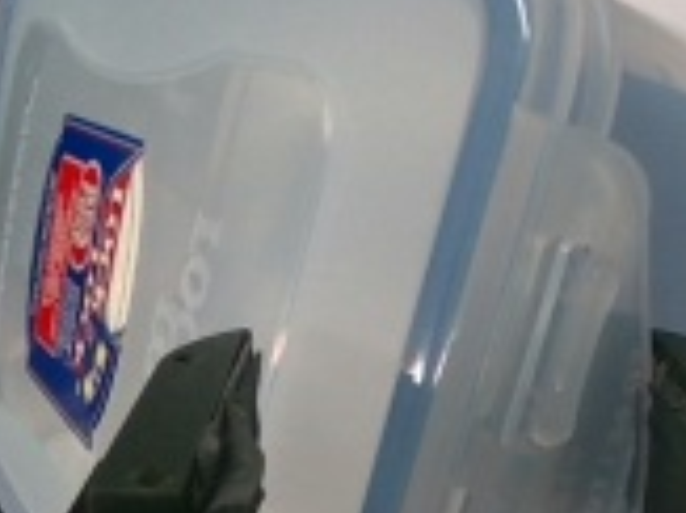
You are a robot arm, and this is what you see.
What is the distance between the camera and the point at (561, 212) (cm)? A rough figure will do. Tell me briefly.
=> The point at (561, 212) is at a depth of 8 cm.
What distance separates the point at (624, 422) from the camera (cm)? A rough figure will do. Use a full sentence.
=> The photo places the point at (624, 422) at a depth of 9 cm.
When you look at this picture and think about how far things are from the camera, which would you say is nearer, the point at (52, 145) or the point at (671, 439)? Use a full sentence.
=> From the camera's viewpoint, the closer of the point at (52, 145) and the point at (671, 439) is the point at (671, 439).
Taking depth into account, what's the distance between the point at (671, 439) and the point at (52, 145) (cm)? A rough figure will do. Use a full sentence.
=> In the real scene, the point at (671, 439) and the point at (52, 145) are separated by 18 cm, point to point.
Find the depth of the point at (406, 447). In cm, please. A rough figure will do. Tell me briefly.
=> The point at (406, 447) is at a depth of 8 cm.
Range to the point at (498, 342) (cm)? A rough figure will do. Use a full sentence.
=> The point at (498, 342) lies at roughly 8 cm from the camera.
